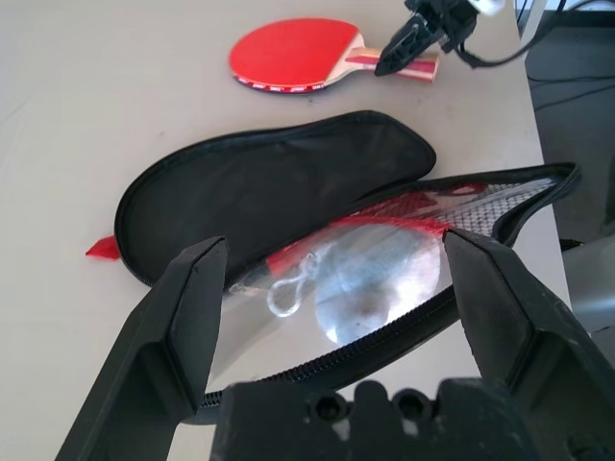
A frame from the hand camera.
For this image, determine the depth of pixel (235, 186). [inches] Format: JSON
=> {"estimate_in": 13}
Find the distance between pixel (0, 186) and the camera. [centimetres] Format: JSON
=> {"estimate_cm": 36}
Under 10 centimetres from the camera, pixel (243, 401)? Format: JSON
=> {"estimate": true}
